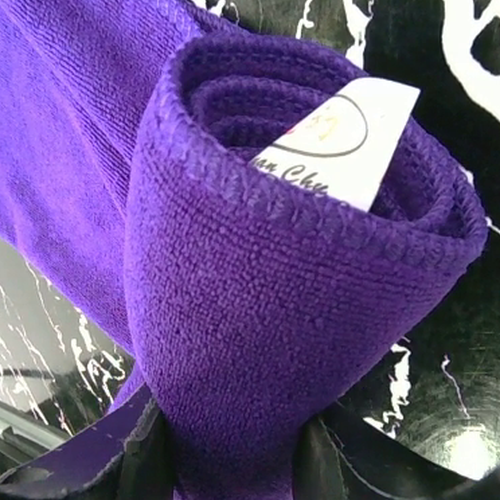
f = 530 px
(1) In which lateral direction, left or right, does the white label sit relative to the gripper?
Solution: Right
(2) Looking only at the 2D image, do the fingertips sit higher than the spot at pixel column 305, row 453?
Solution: Yes
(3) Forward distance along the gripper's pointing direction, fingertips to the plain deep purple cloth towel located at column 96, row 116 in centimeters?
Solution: 7.0 centimeters
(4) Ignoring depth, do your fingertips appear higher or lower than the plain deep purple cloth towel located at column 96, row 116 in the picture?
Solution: Lower
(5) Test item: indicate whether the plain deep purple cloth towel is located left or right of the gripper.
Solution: Left
